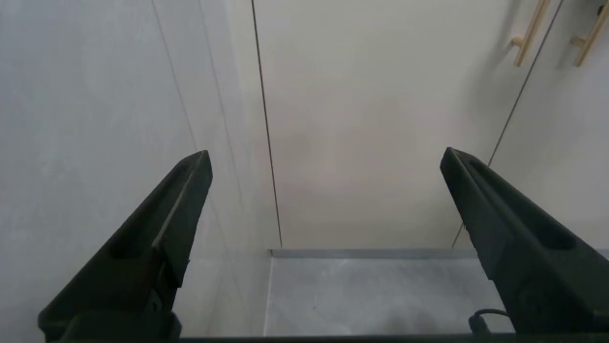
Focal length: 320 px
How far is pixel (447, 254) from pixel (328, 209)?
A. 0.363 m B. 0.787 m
A.
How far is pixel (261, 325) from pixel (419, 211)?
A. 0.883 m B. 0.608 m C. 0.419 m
C.
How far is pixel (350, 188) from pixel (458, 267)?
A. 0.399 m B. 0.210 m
A.
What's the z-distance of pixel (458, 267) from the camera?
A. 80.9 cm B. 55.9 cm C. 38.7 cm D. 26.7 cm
A.
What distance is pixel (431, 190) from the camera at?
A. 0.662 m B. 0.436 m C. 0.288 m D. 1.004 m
A.
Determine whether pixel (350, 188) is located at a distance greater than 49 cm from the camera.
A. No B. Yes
B.
